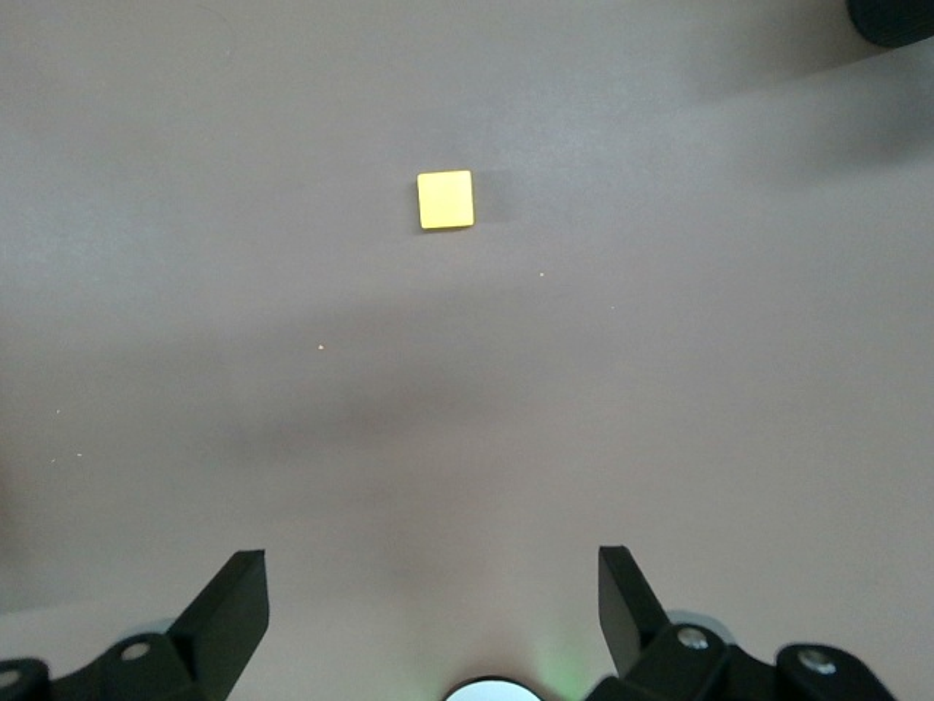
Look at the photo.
What does the yellow block measure across? Answer in cm. Just the number. 5.0
Please report the distance between the lens and the yellow block. Answer in cm. Just the number. 52.2
